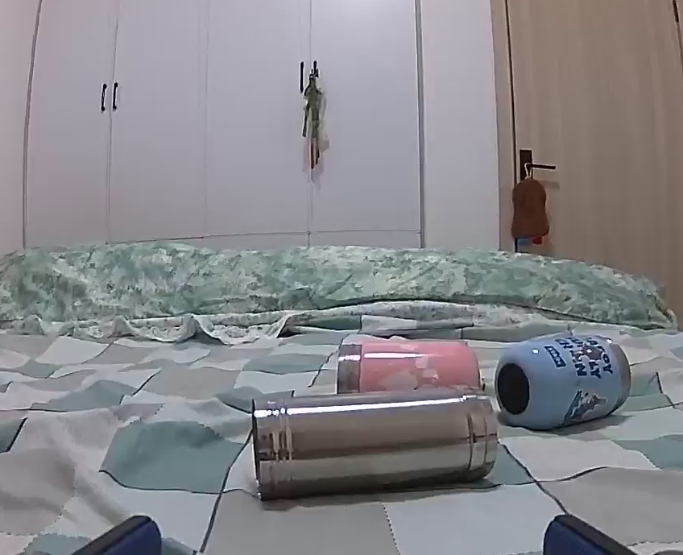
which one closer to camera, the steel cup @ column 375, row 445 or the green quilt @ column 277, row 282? the steel cup
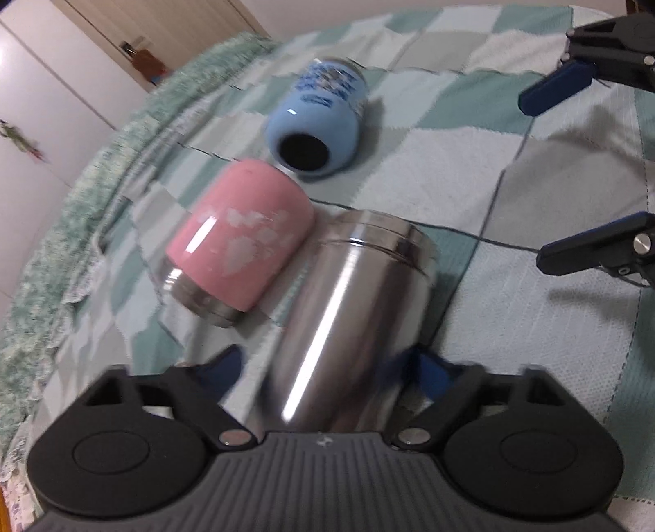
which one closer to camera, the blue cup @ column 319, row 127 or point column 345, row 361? point column 345, row 361
